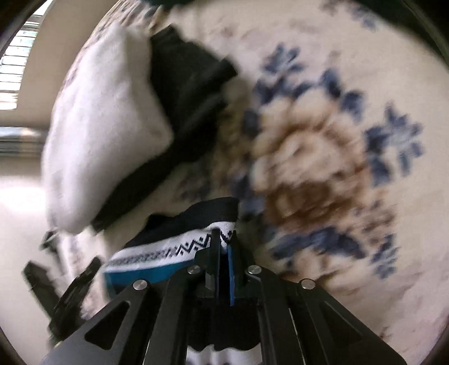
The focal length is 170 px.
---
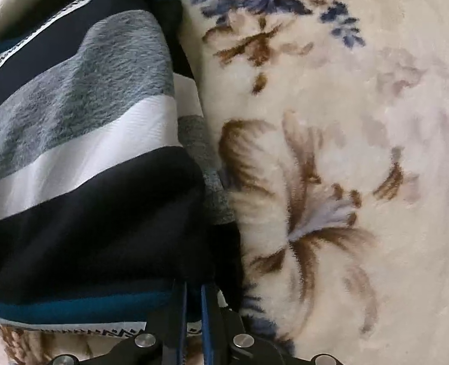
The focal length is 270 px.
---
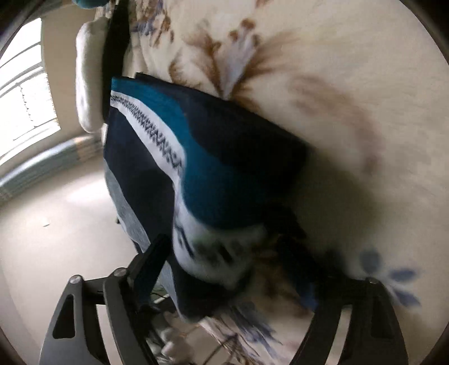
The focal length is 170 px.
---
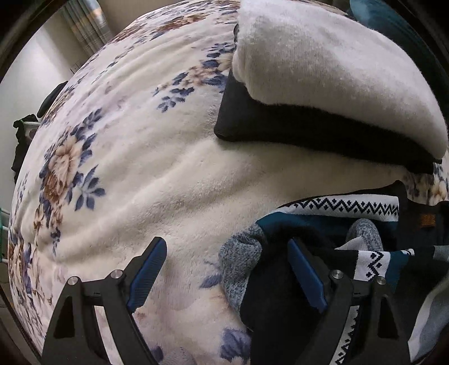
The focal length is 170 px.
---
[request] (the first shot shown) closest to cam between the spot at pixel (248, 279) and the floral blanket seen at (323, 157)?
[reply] That's the spot at pixel (248, 279).
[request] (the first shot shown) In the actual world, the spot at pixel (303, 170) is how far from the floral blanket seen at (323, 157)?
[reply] Roughly 0.8 inches in a straight line.
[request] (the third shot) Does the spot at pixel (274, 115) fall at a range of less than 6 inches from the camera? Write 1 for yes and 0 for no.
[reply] 1
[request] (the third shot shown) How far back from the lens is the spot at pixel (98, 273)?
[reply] The camera is 51.9 inches from the spot at pixel (98, 273).
